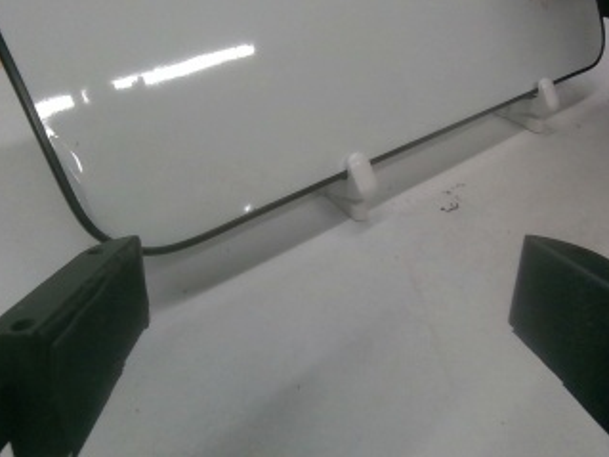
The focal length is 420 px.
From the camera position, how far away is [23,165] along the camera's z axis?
0.234 meters

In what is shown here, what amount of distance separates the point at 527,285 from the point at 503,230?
0.147 meters

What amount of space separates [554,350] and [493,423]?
0.087 m

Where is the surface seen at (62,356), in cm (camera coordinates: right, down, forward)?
(-3.6, 1.9, 6.0)

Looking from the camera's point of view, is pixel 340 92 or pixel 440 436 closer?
pixel 440 436

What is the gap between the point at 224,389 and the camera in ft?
0.506

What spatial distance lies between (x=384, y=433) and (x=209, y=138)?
0.131 metres

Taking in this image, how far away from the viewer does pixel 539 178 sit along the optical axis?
0.853 feet

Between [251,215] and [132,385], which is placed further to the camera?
[251,215]

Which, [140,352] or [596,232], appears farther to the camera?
[596,232]

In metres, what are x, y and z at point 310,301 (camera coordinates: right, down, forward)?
(0.002, 0.032, 0.185)

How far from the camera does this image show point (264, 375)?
15.9 cm

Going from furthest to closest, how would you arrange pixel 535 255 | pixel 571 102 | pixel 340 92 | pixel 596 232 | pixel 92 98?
pixel 571 102
pixel 596 232
pixel 340 92
pixel 92 98
pixel 535 255

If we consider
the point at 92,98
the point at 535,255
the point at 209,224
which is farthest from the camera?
the point at 209,224

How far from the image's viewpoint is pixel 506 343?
0.583 feet

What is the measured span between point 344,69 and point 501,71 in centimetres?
12.4

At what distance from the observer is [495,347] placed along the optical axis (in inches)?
6.93

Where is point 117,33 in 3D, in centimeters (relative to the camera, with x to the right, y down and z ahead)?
(-7.0, -7.3, 15.2)

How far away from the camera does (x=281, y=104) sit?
186 millimetres

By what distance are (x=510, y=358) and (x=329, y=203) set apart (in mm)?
113

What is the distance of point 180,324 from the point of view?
0.563 ft

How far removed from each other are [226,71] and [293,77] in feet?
0.105

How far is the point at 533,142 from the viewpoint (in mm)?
290
